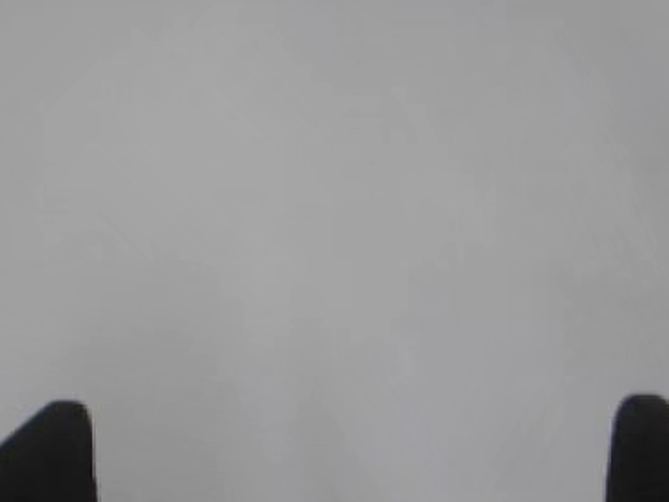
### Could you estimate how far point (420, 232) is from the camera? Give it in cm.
Approximately 49.3 centimetres.

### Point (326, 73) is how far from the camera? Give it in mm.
Approximately 595 millimetres.

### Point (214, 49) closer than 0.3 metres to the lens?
No.

